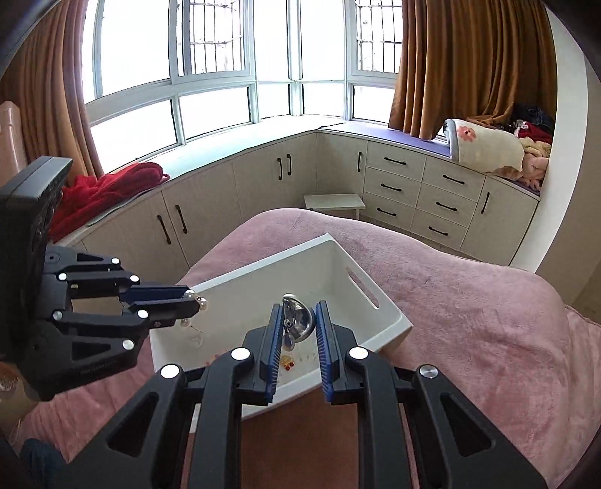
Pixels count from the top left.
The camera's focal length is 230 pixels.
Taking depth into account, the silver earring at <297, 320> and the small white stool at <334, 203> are 131.0 cm apart.
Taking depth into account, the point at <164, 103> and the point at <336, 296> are 151.2 cm apart.
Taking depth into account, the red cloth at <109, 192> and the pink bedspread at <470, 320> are 103.4 cm apart.
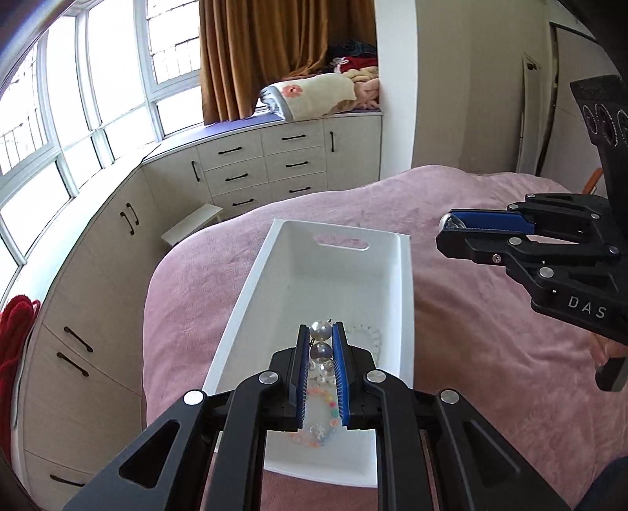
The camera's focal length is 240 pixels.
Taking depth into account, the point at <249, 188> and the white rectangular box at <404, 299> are 130.3 cm apart.
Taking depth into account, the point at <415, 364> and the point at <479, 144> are 169.9 cm apart.
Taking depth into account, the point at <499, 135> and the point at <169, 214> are 235.7 cm apart.
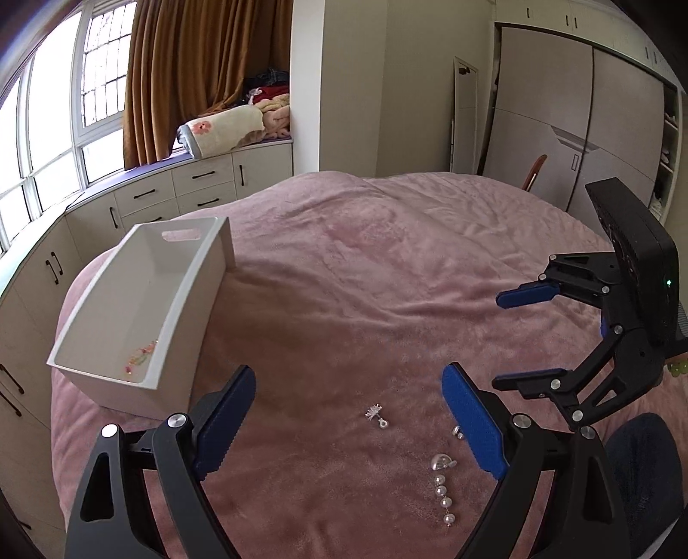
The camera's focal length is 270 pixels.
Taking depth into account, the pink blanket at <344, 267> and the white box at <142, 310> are 35.2 cm apart.
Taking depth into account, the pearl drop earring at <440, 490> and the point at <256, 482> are 18.0 cm apart.
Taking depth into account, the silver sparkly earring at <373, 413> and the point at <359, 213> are 39.4 cm apart.
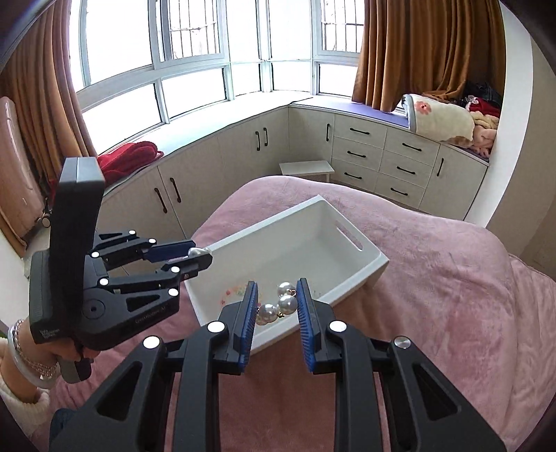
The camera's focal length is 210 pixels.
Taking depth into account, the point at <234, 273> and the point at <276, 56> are 224.0 cm apart.
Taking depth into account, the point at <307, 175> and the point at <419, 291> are 120.1 cm apart.
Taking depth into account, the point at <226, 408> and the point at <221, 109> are 164.5 cm apart.
